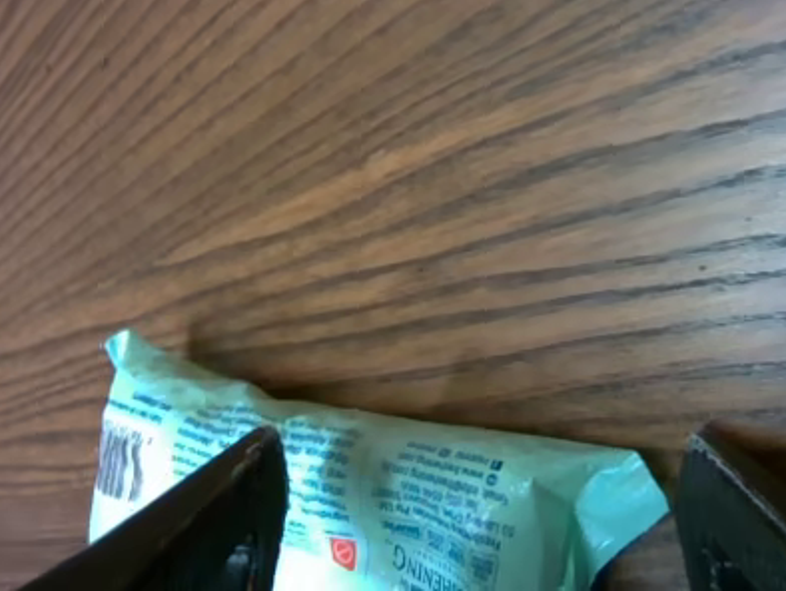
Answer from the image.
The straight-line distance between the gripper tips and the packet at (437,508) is 1.5 centimetres.
